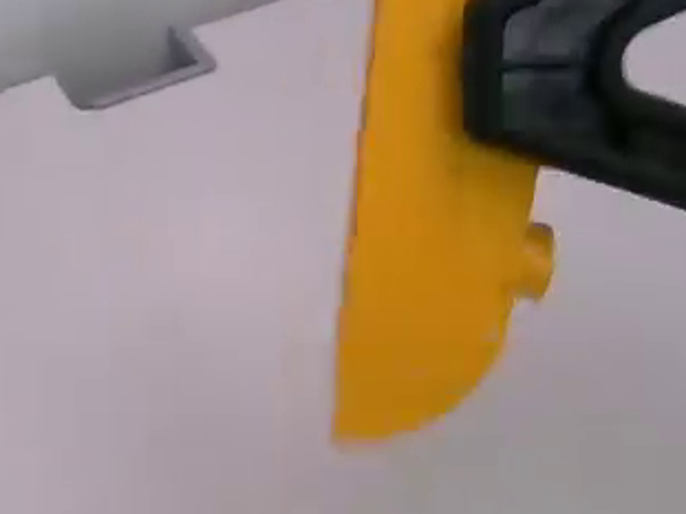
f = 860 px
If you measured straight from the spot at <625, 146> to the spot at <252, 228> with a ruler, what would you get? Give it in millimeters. 245 mm
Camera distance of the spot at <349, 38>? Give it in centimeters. 41.3 cm
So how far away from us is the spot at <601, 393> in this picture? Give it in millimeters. 296 mm
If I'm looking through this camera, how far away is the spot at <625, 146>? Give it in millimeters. 93 mm
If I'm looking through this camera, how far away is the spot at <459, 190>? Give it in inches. 4.0 in
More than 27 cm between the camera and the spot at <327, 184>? yes
